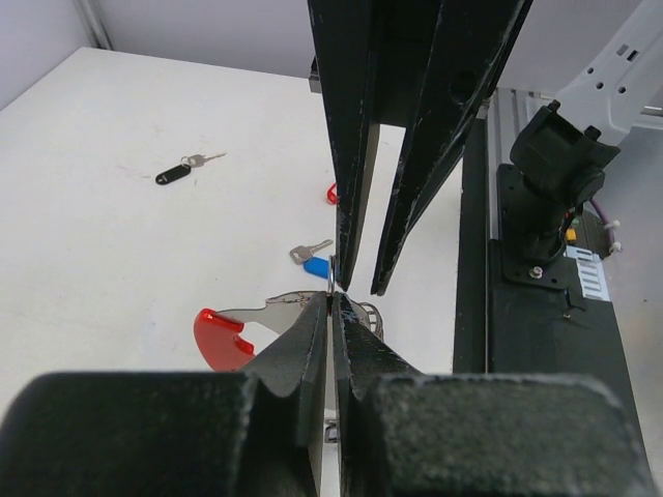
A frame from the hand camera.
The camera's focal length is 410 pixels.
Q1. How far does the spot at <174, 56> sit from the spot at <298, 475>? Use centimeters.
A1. 87 cm

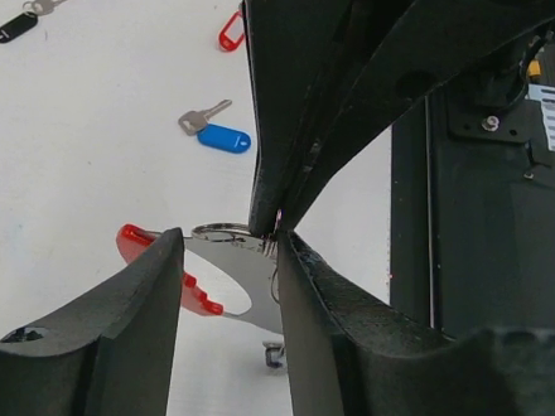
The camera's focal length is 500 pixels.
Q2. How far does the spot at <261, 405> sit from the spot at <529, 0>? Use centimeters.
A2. 32 cm

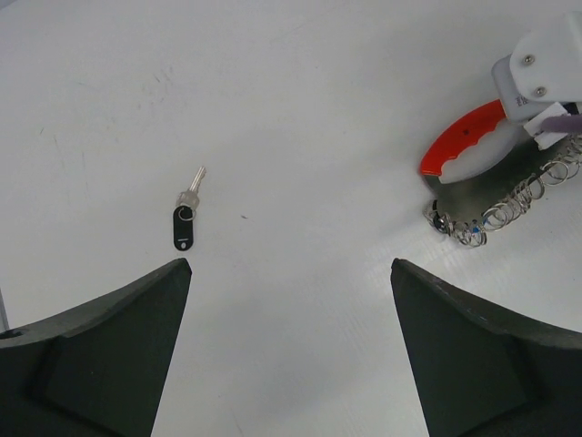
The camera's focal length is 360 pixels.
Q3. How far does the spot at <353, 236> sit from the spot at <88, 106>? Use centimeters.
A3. 35 cm

